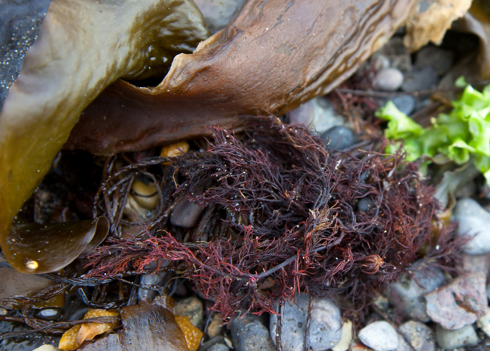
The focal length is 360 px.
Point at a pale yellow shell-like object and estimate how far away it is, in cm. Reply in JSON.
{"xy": [145, 194], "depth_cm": 20.0}
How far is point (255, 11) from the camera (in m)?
0.18
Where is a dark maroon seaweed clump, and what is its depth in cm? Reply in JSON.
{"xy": [287, 220], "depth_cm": 17.7}
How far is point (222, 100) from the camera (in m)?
0.18
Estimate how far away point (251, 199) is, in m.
0.17
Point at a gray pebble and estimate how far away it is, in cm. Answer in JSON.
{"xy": [415, 292], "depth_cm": 20.3}
